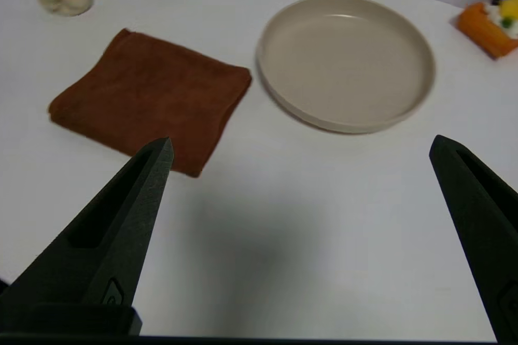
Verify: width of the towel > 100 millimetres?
yes
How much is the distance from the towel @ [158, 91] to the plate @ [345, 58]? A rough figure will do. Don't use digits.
two hundred forty-one millimetres
